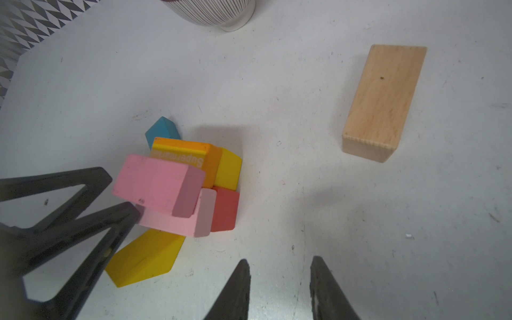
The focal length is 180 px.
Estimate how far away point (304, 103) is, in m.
0.151
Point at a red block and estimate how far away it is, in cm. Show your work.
Pixel: (224, 208)
Opposite edges: (224, 230), (226, 189)
Span in pixels = √((226 - 224)² + (230 - 189)²) = 41 px
Physical span ≈ 3.0 cm
Distance = focal length · physical span / span in pixels = 180 · 3.0 / 41 = 13.2 cm
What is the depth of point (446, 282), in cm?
9.8
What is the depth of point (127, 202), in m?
0.121
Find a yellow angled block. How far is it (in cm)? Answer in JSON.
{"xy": [144, 257], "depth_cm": 14.3}
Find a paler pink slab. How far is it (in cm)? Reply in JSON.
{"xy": [171, 223], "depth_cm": 11.5}
